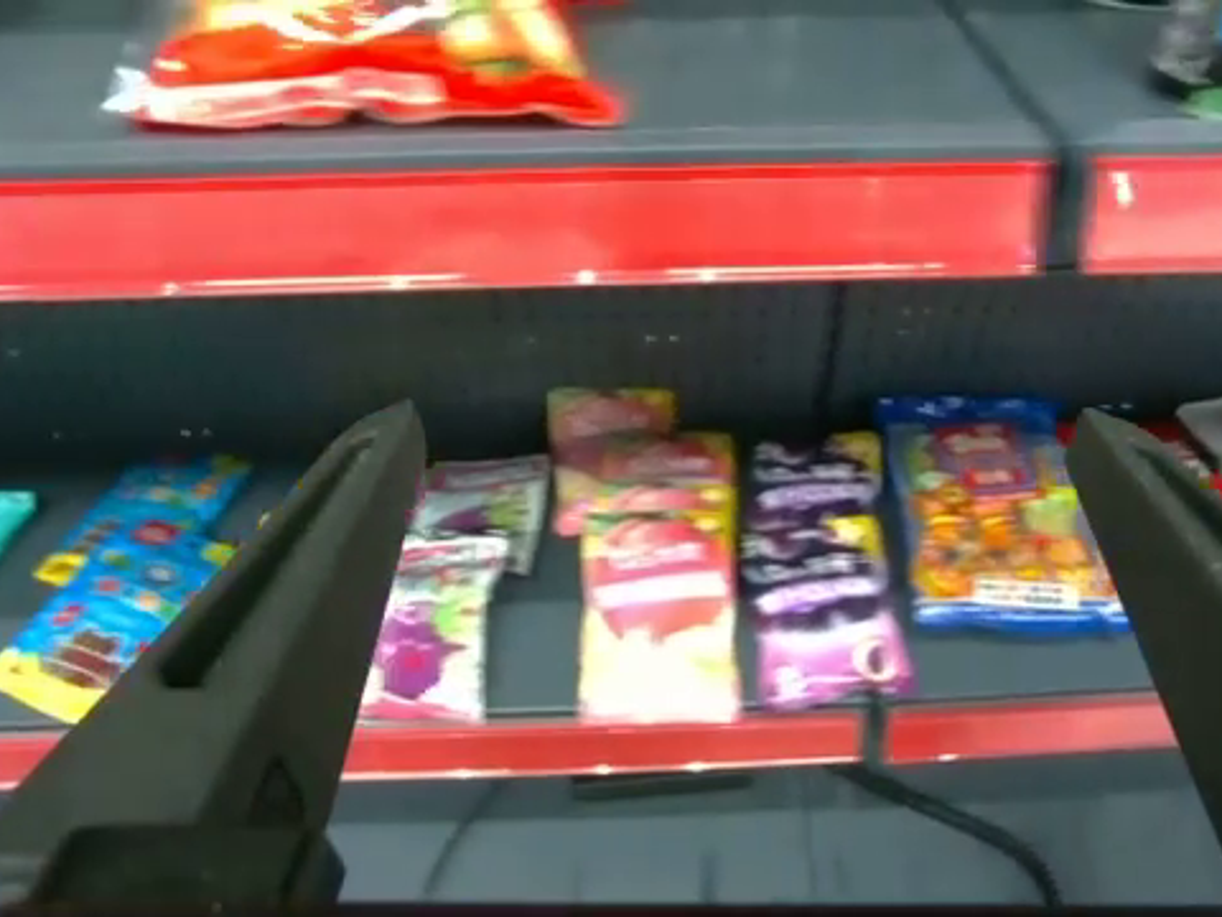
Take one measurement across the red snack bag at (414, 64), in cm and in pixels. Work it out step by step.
Physical size ≈ 16.4 cm
Edge pixels: (146, 64), (581, 64)
Size in the image = 581 - 146 = 435 px
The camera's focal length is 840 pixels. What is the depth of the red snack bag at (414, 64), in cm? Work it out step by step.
Depth = focal length * physical size / size in the image = 840 * 16.4 / 435 = 31.7 cm
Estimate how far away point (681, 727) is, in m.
0.594
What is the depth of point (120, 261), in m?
0.295
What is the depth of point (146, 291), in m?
0.297
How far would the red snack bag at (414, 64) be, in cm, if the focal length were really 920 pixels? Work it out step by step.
Depth = focal length * physical size / size in the image = 920 * 16.4 / 435 = 34.7 cm
